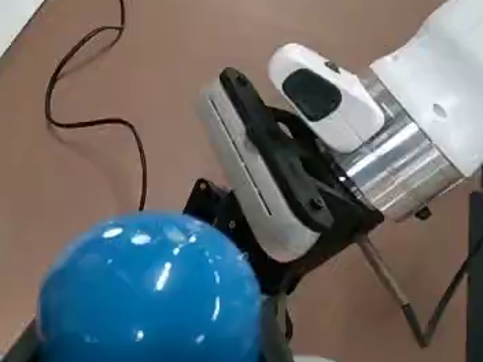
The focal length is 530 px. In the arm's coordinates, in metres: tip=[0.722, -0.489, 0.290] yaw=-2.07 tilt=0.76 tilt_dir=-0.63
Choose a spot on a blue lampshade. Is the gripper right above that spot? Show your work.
Blue lampshade: at (148, 328)
Where the gripper would land: (161, 323)
Offset right in the image ≈ -0.005 m
Offset up in the image ≈ -0.015 m
Image right, in the arm's axes = (cos(yaw), sin(yaw)) = (cos(-2.07), sin(-2.07)) = (-0.479, -0.878)
Image up, in the arm's axes = (-sin(yaw), cos(yaw)) = (0.878, -0.479)
Move = offset right × image right + offset up × image up = -0.005 × (-0.479, -0.878) + (-0.015) × (0.878, -0.479) = (-0.011, 0.012) m
Target = tip + move = (0.722, -0.489) + (-0.011, 0.012) = (0.711, -0.477) m
Distance to move = √((-0.011)² + 0.012²) = 0.016 m
Lined up (within 0.02 m)? 0.016 < 0.02, so yes
